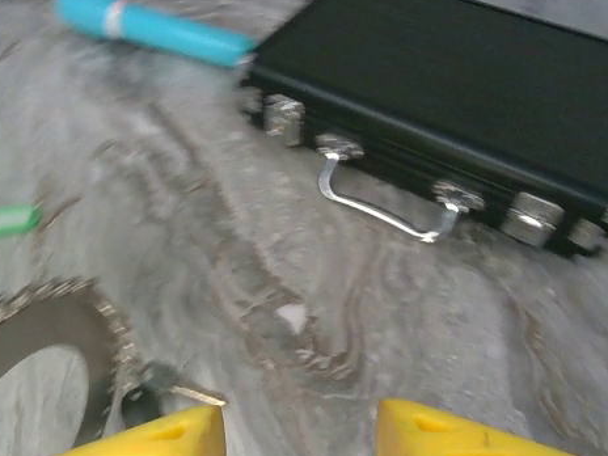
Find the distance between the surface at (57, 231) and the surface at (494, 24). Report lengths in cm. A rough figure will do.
Approx. 39 cm

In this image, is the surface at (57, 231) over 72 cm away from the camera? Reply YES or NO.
NO

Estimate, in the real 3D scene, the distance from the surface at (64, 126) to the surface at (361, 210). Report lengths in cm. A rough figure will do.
Approx. 26 cm

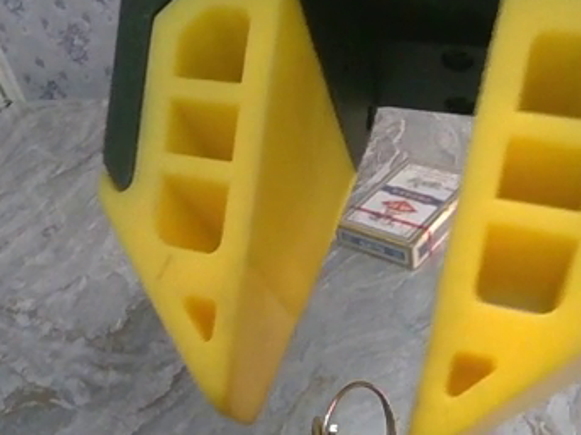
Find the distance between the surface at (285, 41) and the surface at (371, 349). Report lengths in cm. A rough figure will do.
Approx. 28 cm

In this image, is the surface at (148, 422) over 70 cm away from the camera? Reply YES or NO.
NO

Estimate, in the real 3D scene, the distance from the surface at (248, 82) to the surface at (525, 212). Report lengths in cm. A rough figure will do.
Approx. 4 cm

